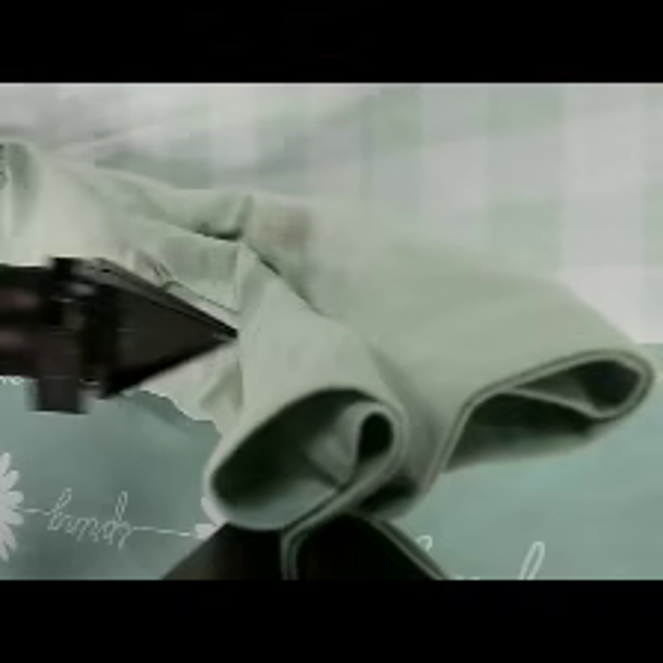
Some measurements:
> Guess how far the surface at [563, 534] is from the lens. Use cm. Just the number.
35.9
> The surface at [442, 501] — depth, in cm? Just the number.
39.6
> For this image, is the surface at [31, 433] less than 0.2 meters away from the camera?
No
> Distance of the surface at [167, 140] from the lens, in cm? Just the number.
50.3
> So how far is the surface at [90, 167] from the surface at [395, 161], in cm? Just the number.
25.9
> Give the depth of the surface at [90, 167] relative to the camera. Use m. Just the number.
0.540
